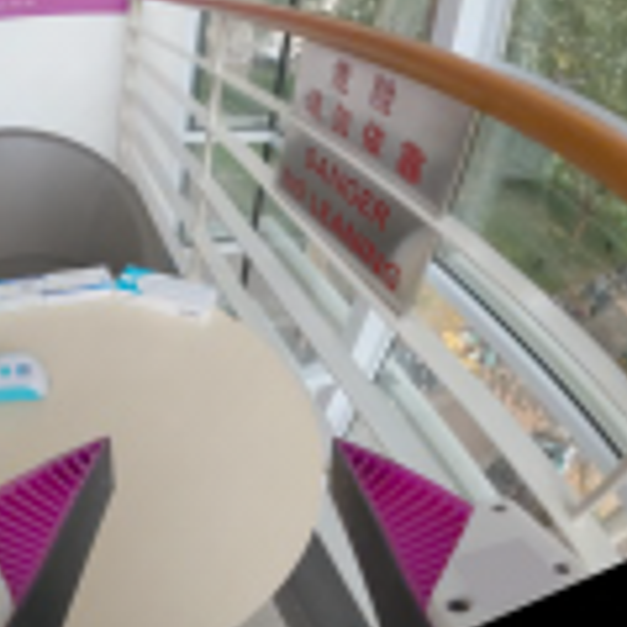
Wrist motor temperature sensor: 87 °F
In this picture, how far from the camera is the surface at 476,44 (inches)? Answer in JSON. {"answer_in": 51.6}
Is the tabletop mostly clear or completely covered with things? Mostly clear
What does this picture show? A gripper with magenta ridged pads is held over a round beige table, next to a railing with a red-lettered warning sign and windows behind it.
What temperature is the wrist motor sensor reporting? 87 °F
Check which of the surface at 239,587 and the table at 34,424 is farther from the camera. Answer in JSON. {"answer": "table at 34,424"}
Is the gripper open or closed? The gripper is open.
